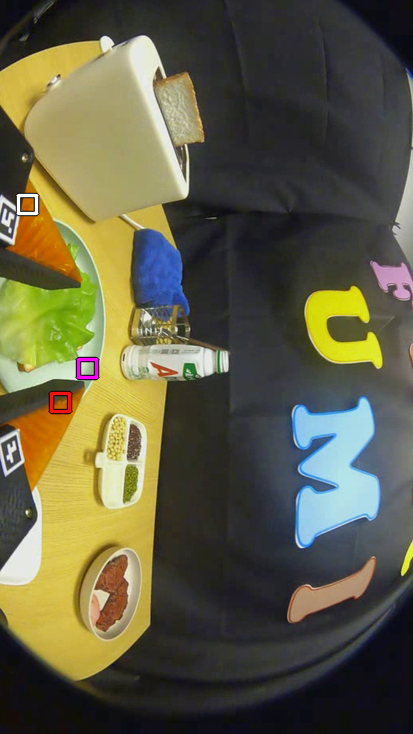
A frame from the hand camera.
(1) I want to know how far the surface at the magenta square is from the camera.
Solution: 28.1 cm
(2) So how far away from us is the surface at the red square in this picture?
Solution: 10.8 cm
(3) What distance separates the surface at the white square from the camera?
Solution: 6.2 cm
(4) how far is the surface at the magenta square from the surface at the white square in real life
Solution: 24.3 cm
